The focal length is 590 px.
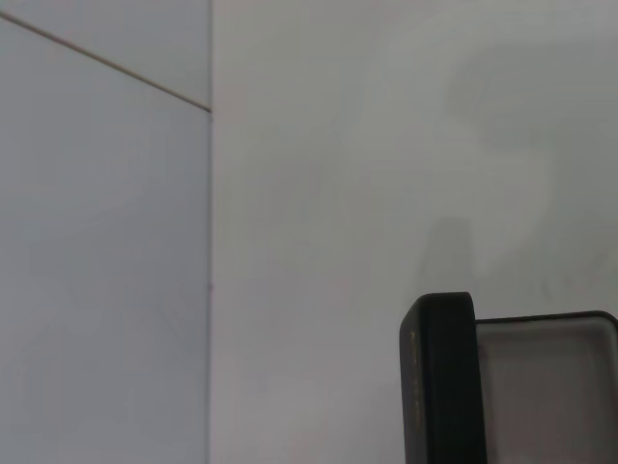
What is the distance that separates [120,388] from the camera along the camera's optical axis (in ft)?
1.148

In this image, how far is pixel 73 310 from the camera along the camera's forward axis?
1.113ft

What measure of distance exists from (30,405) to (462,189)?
254mm

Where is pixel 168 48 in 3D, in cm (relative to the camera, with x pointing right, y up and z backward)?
(-10.0, 13.9, -44.3)

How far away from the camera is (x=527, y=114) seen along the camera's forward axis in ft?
0.990

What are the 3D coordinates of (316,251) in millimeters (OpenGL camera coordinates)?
(9, -11, -371)

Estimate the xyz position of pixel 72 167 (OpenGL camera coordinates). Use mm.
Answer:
(-140, 41, -360)

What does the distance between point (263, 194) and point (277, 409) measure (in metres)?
0.144

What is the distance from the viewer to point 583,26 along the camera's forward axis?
0.293 meters

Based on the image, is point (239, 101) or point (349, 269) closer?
point (349, 269)

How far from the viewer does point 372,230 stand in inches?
13.67

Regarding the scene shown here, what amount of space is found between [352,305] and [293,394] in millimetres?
68

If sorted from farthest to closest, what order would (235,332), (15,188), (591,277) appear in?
(235,332)
(15,188)
(591,277)

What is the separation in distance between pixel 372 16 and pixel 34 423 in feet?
1.021

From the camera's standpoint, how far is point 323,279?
1.189 feet

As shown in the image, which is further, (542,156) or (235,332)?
(235,332)

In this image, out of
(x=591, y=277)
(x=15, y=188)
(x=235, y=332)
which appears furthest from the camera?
(x=235, y=332)

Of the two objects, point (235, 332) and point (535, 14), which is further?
point (235, 332)

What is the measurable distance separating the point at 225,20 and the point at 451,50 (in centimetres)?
21.8

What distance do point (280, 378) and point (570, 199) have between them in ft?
0.645

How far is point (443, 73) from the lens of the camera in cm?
33.9

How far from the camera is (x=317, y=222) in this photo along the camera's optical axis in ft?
1.230

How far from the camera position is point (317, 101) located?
1.305 feet
